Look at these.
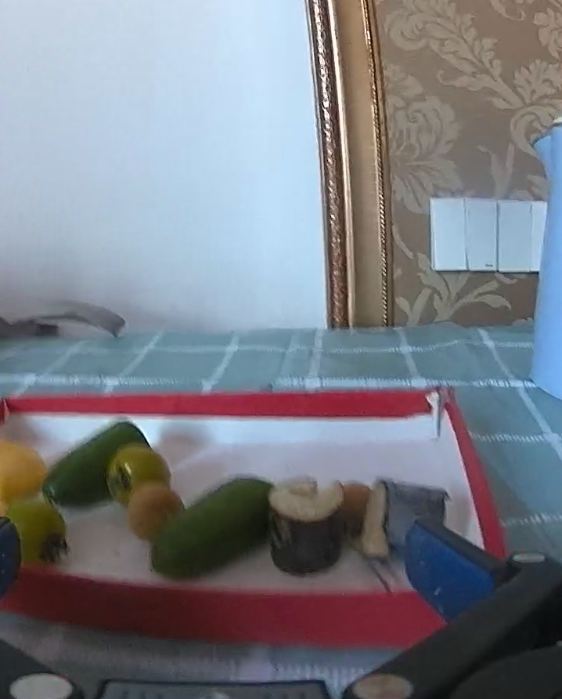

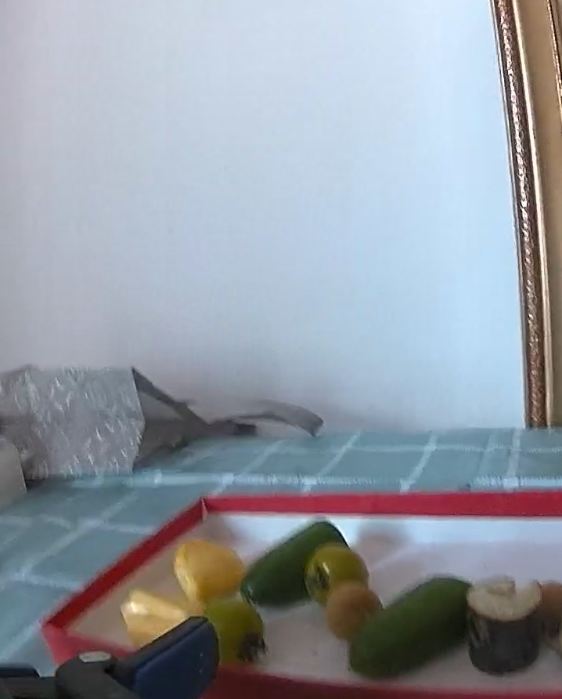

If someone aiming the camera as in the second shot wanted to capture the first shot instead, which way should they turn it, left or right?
right

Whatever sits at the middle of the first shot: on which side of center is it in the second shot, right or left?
right

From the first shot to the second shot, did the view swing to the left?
yes

